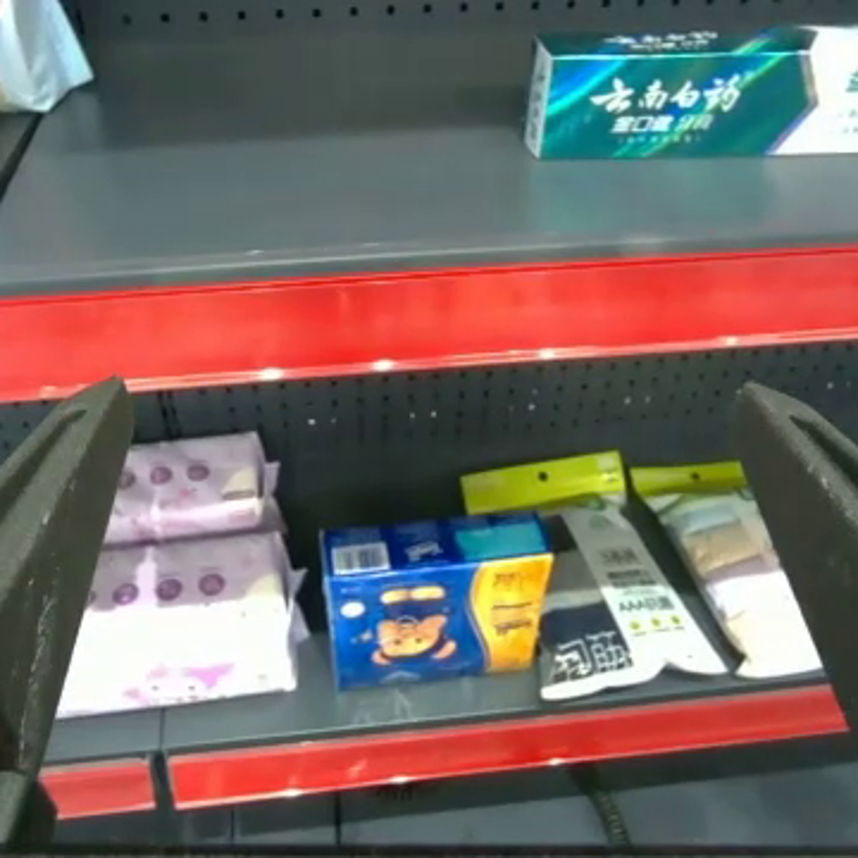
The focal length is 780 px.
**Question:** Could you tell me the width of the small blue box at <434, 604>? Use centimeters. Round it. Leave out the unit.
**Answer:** 16

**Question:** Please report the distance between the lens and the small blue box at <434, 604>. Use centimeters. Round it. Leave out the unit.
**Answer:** 57

